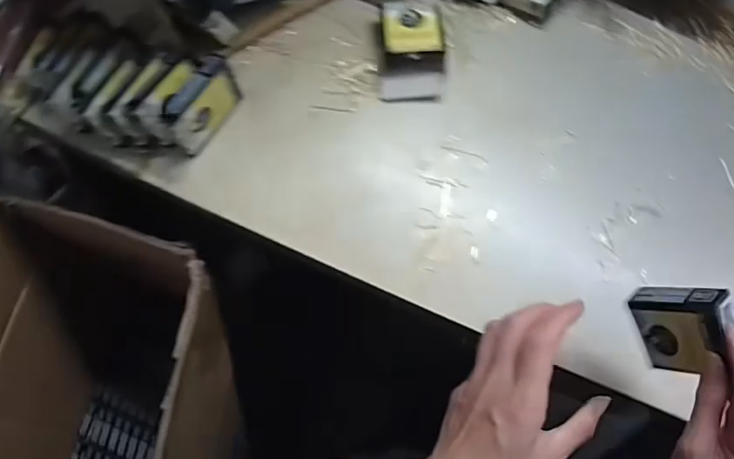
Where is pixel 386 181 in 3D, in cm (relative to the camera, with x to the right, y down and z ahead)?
(1.6, -3.9, 42.9)

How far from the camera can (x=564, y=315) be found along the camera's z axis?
304 millimetres

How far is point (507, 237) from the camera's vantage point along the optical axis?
404mm

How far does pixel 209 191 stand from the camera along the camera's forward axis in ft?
1.421

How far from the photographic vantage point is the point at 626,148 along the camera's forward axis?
0.432 meters

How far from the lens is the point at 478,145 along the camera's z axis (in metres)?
0.439

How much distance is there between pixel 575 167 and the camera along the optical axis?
426 millimetres

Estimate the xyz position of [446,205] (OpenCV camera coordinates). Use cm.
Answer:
(6.2, -1.9, 41.7)

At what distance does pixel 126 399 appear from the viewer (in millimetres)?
802

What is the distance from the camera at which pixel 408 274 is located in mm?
396

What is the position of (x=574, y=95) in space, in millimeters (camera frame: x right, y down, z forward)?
(186, -126, 454)

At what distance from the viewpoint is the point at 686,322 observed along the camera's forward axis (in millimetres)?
273
